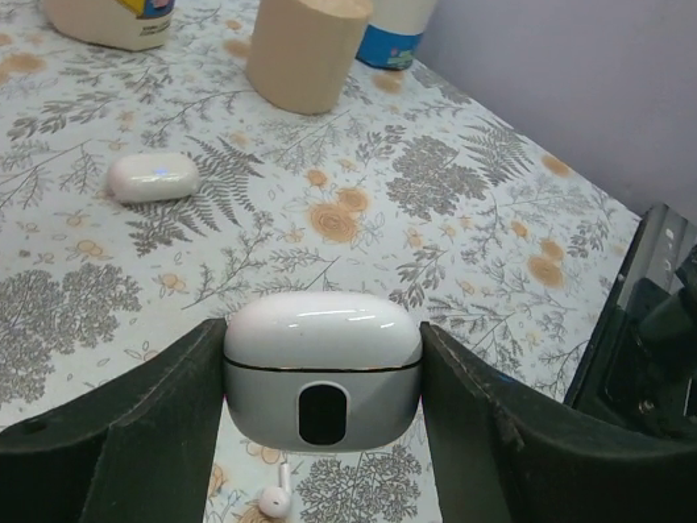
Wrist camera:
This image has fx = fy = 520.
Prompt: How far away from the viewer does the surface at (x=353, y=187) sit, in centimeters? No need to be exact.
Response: 49

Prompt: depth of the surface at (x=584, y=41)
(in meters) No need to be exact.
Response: 0.65

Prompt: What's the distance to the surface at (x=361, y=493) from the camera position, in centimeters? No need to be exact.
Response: 30

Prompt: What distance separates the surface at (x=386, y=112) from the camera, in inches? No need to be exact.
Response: 24

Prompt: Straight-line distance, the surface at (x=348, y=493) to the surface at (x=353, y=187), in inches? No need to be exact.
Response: 11

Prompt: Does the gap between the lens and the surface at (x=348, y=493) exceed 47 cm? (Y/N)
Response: N.

